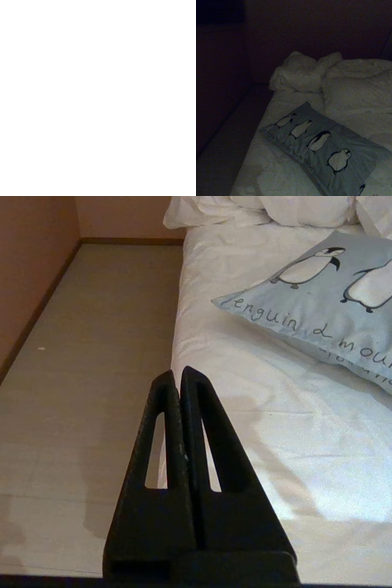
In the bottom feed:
Query: quick q: the surface at <79, 339> under 86 centimeters from the cam? Yes or no?
Result: no
Query: Which is closest to the camera between the surface at <21, 412> and the surface at <384, 519>?
Result: the surface at <384, 519>
Query: distance from camera to the surface at <317, 360> in cm?
Result: 64.1 centimeters
Query: What's the 3D distance the surface at <79, 339> to the surface at <111, 410> in cm?
Result: 46.5 centimeters
Query: what's the gap in depth from the surface at <183, 358> to the pale floor near <81, 375>
I need it in cm.
Result: 73.6 centimeters
Query: Depth to the surface at <111, 410>, please. I need it in cm.
Result: 128.8 centimeters
Query: Could you estimate how far the surface at <103, 512> is from the camera in cm?
Result: 101.9 centimeters
Query: how far the pale floor near <81, 375> from the surface at <21, 412>
I need it in cm.
Result: 27.9 centimeters
